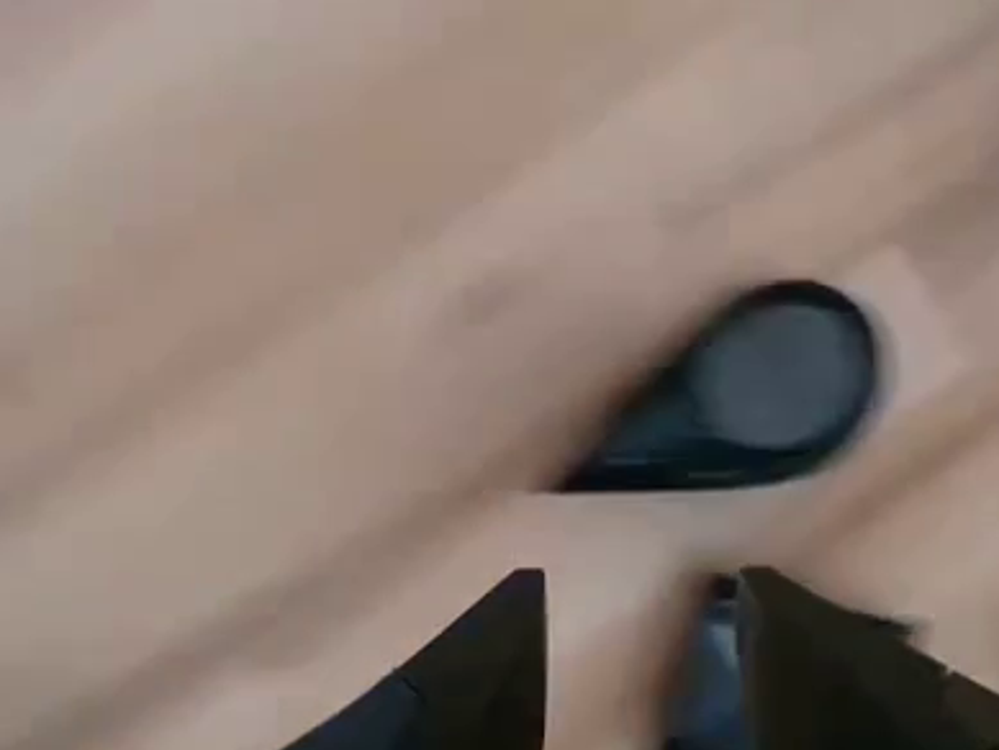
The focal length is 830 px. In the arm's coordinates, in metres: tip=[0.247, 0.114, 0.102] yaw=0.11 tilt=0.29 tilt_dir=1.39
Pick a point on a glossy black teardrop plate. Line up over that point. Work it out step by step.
Glossy black teardrop plate: at (751, 409)
Spot straight below the gripper: (574, 508)
Gap right in the image ≈ 0.044 m
Gap up in the image ≈ 0.026 m
Image right, in the arm's axes = (cos(yaw), sin(yaw)) = (cos(0.11), sin(0.11)) = (0.994, 0.110)
Image up, in the arm's axes = (-sin(yaw), cos(yaw)) = (-0.110, 0.994)
Move = gap right × image right + gap up × image up = 0.044 × (0.994, 0.110) + 0.026 × (-0.110, 0.994) = (0.041, 0.031) m
Goal = tip + move = (0.247, 0.114) + (0.041, 0.031) = (0.288, 0.145) m
Distance to move = √(0.041² + 0.031²) = 0.051 m
Already lined up (within 0.02 m)? 0.051 ≥ 0.02, so no
